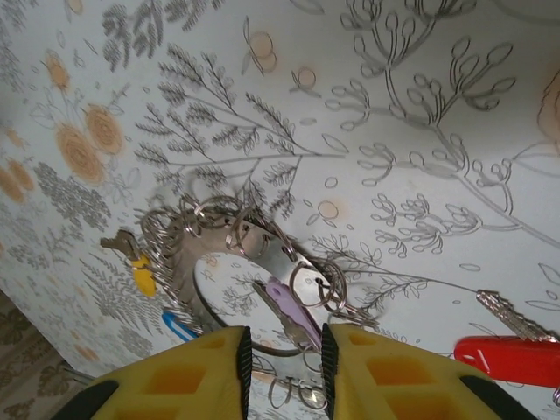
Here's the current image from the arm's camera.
For the blue key located at <179, 325> to line up with the gripper, a person would need to move it in this view to the right.
The red key located at <512, 358>, as compared with the blue key located at <179, 325>, is found further to the right in the image.
the red key located at <512, 358> is the destination; in depth from the camera, the blue key located at <179, 325> goes closer
The vertical direction in the image that takes the gripper toward the red key located at <512, 358> is down.
